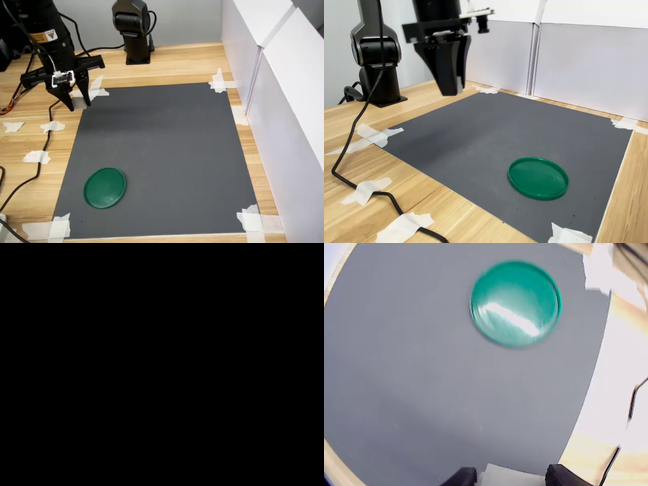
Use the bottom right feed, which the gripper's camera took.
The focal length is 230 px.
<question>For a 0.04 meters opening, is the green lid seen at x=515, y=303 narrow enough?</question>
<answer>No.</answer>
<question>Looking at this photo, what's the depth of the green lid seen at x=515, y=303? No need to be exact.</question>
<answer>0.21 meters.</answer>
